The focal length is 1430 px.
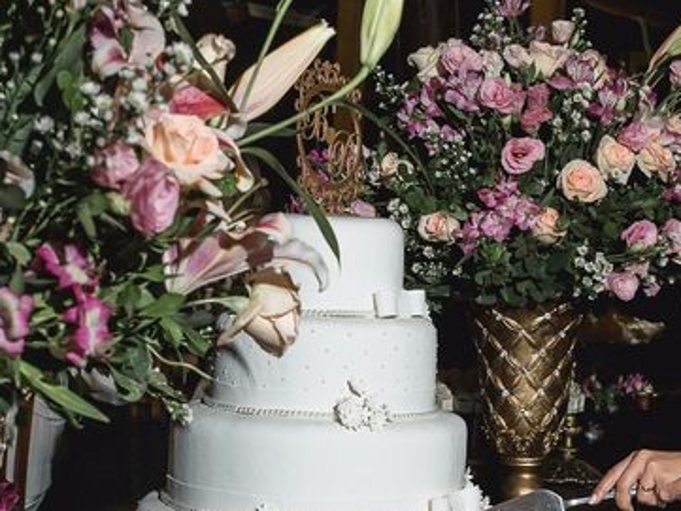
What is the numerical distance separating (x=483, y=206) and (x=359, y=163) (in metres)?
0.30

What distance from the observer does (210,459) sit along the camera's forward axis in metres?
2.14

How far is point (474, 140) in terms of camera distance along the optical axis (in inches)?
113

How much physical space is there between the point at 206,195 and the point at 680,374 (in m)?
7.09

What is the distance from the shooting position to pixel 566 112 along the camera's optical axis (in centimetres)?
282

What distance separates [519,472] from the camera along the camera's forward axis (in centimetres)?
288

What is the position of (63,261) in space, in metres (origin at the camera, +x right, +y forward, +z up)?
(-0.26, 1.36, -0.01)

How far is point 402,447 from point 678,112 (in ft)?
3.95

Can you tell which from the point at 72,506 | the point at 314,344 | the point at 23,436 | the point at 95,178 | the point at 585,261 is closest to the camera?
the point at 95,178

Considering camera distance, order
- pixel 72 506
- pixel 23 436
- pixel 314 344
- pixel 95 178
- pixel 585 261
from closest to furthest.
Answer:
pixel 95 178
pixel 314 344
pixel 585 261
pixel 23 436
pixel 72 506

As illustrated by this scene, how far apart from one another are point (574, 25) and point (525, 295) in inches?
22.8

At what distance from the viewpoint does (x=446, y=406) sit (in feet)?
8.07

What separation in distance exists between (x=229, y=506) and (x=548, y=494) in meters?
0.47

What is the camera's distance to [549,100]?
2849 mm

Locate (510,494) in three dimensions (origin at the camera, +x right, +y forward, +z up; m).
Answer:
(0.34, 2.85, -0.48)

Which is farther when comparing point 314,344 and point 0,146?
point 314,344

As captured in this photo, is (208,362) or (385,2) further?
(208,362)

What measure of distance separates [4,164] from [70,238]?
139 mm

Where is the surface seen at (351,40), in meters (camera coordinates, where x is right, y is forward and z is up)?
(0.05, 6.78, 1.01)

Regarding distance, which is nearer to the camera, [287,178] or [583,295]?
[287,178]

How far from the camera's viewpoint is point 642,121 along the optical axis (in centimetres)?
280

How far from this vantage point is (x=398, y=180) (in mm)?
2899

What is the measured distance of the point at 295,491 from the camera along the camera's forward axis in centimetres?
209
